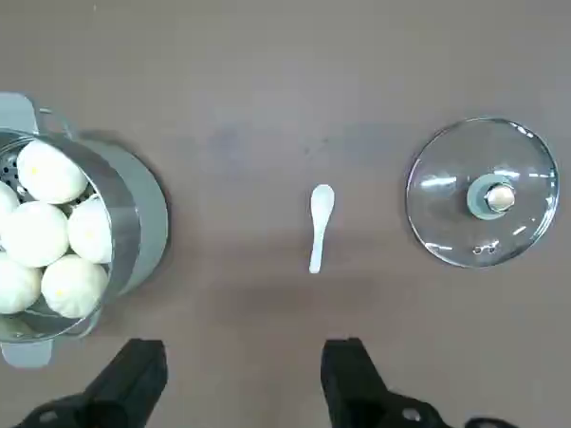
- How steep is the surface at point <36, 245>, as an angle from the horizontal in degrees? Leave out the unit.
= 12
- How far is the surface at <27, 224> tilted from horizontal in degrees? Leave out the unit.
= 20
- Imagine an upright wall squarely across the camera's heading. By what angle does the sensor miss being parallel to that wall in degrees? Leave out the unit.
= 84
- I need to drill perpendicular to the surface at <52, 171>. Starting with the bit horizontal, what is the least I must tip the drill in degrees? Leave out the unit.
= 75
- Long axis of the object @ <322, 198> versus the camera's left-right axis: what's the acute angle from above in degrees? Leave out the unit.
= 79
